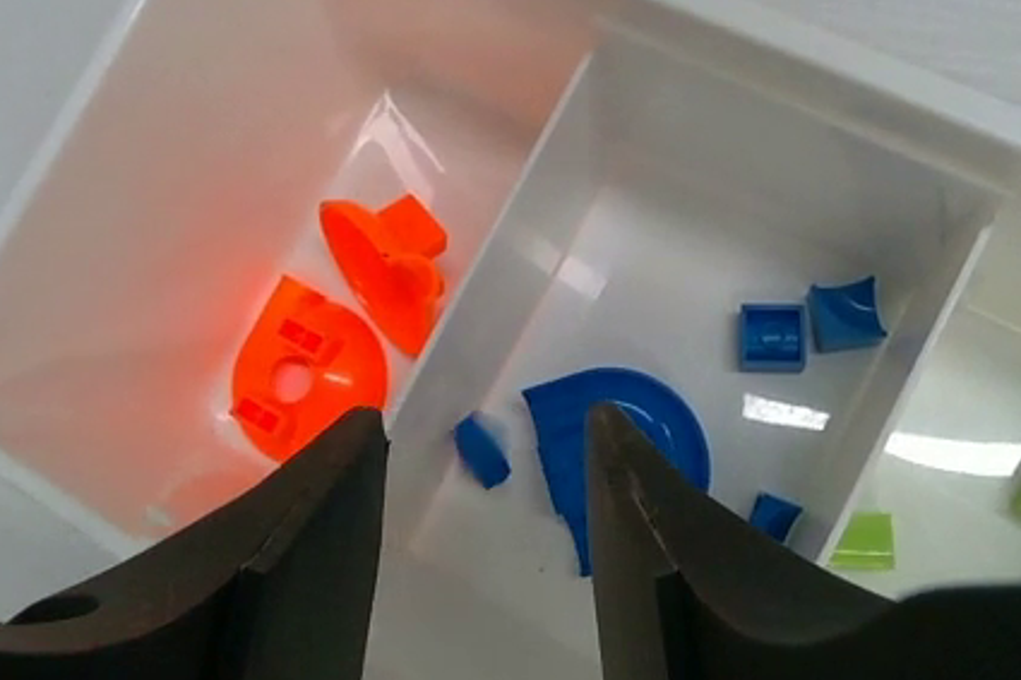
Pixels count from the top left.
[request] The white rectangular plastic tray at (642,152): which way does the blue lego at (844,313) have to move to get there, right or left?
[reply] left
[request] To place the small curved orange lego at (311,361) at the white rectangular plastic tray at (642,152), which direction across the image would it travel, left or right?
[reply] right
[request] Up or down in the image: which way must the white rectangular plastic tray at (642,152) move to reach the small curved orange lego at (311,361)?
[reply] down
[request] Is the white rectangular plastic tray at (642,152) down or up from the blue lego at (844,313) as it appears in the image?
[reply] up
